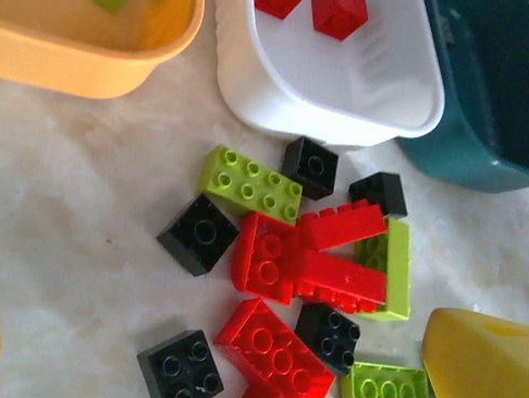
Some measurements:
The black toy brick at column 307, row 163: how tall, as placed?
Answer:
1.0 inches
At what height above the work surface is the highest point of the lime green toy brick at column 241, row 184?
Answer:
0.9 inches
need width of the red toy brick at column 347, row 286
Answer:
1.2 inches
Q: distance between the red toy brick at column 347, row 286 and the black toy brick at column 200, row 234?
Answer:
3.7 inches
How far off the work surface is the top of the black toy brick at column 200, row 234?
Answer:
0.9 inches
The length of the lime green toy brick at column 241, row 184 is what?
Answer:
2.6 inches
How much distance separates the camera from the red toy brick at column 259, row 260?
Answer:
9.7 inches
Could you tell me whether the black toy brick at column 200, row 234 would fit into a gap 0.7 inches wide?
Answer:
nope
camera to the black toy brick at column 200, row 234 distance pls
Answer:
9.2 inches
